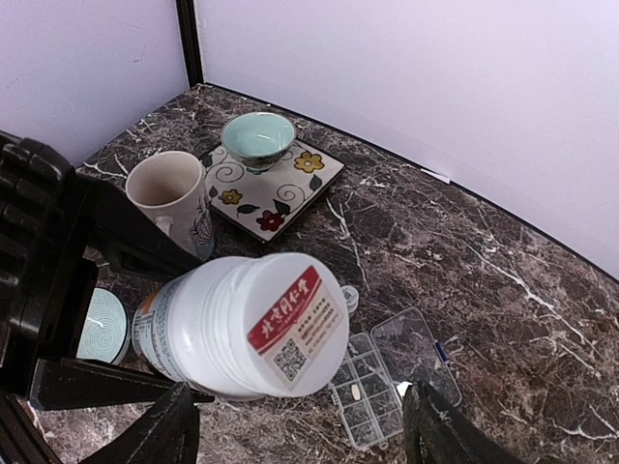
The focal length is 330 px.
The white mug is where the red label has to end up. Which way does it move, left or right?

left

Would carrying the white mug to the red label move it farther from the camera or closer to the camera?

closer

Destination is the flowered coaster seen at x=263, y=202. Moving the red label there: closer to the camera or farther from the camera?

farther

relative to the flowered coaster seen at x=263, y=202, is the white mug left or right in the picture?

left

